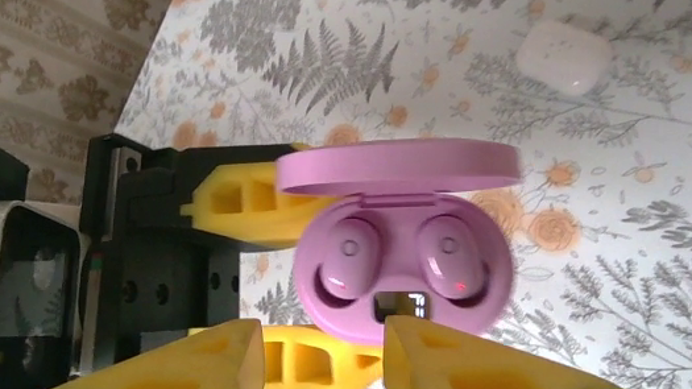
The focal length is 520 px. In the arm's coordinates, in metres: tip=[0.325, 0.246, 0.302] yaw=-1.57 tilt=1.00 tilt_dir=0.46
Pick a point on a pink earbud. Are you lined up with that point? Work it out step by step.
Pink earbud: pixel (452, 267)
Spot straight below the gripper: (586, 358)
Offset right in the image ≈ 0.010 m (measured parallel to the ground, though from here the point appears left of the landing spot)
Offset up in the image ≈ 0.019 m
Image right, in the arm's axes = (cos(yaw), sin(yaw)) = (cos(-1.57), sin(-1.57)) = (0.001, -1.000)
Image up, in the arm's axes = (-sin(yaw), cos(yaw)) = (1.000, 0.001)
Move = offset right × image right + offset up × image up = 0.010 × (0.001, -1.000) + 0.019 × (1.000, 0.001) = (0.019, -0.010) m
New position = tip + move = (0.325, 0.246) + (0.019, -0.010) = (0.344, 0.236) m
Distance to move = √(0.019² + (-0.010)²) = 0.021 m
Lined up (within 0.02 m)? 0.021 ≥ 0.02, so no
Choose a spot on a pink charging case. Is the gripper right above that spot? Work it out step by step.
Pink charging case: pixel (402, 247)
Spot straight below the gripper: (586, 358)
Offset right in the image ≈ -0.003 m
Offset up in the image ≈ 0.025 m
Image right, in the arm's axes = (cos(yaw), sin(yaw)) = (cos(-1.57), sin(-1.57)) = (0.001, -1.000)
Image up, in the arm's axes = (-sin(yaw), cos(yaw)) = (1.000, 0.001)
Move = offset right × image right + offset up × image up = -0.003 × (0.001, -1.000) + 0.025 × (1.000, 0.001) = (0.025, 0.003) m
New position = tip + move = (0.325, 0.246) + (0.025, 0.003) = (0.350, 0.249) m
Distance to move = √(0.025² + 0.003²) = 0.025 m
Lined up (within 0.02 m)? 0.025 ≥ 0.02, so no
